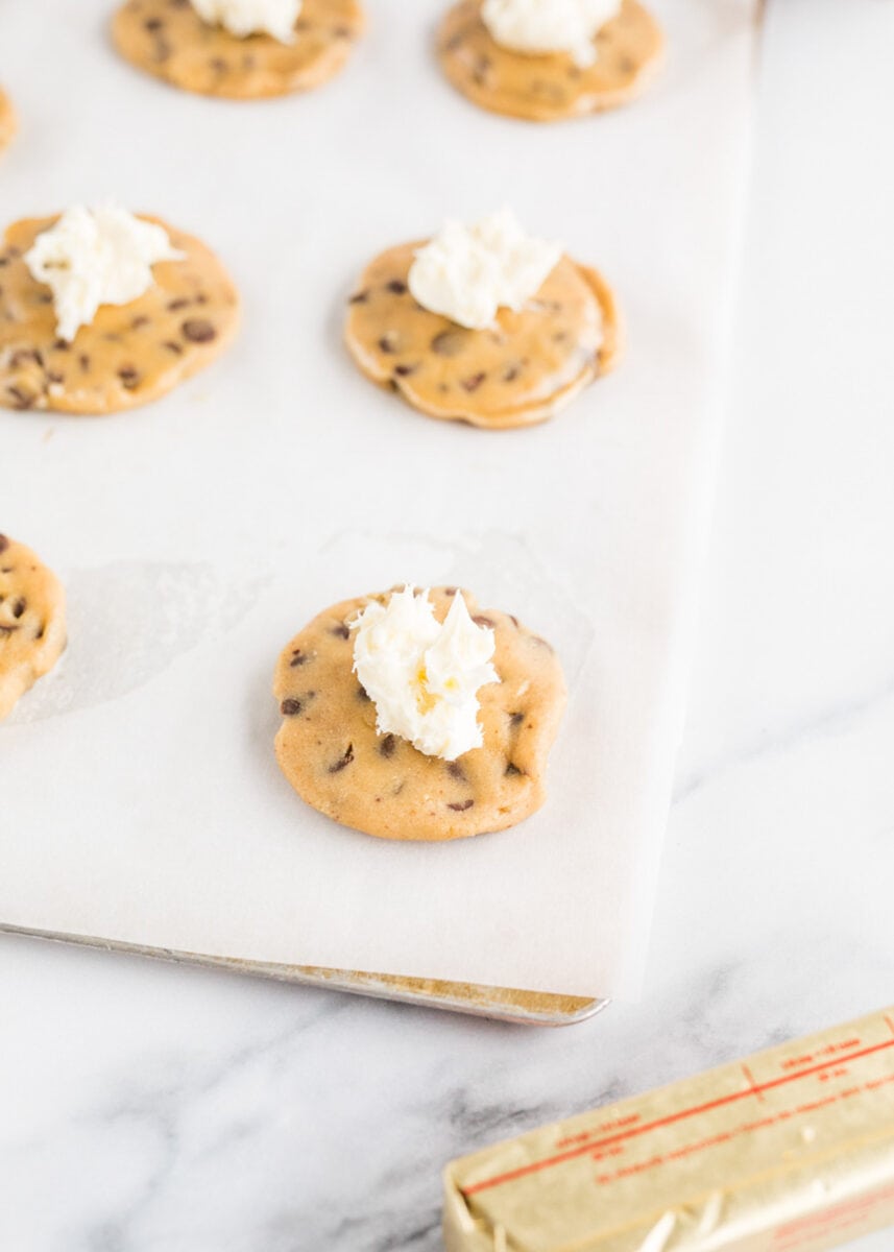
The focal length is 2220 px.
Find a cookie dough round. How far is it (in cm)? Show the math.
Location: (393, 763)
Endpoints: (281, 727), (551, 743)
Size in pixels = √((551 - 281)² + (743 - 727)²) = 270 px
Physical size ≈ 5.3 cm
Depth = focal length · physical size / size in pixels = 2220 · 5.3 / 270 = 43.6 cm
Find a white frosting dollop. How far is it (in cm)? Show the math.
Location: (425, 671)
Endpoints: (392, 594), (461, 755)
Size in pixels = √((461 - 392)² + (755 - 594)²) = 175 px
Physical size ≈ 3.4 cm
Depth = focal length · physical size / size in pixels = 2220 · 3.4 / 175 = 43.1 cm
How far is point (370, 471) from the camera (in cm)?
49.4
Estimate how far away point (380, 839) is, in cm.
42.8
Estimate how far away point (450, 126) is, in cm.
57.6
